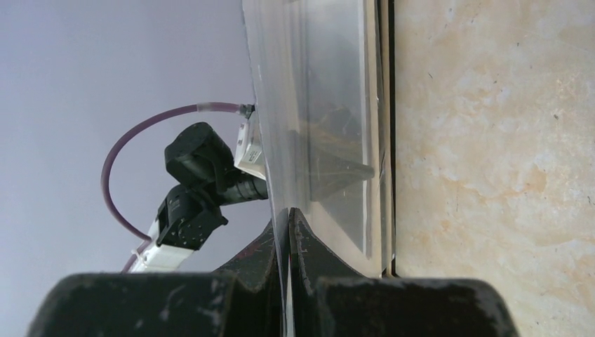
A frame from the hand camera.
depth of point column 81, row 74
Measure in meters.
0.722 metres.
Quick one: depth of point column 531, row 42 in meters?
0.194 metres.
Tell me how far it is between point column 449, row 25 and point column 5, row 103. Measure in meters.
0.908 metres.
Need depth of point column 506, row 20 from the camera. Measure in meters.
0.205 metres.
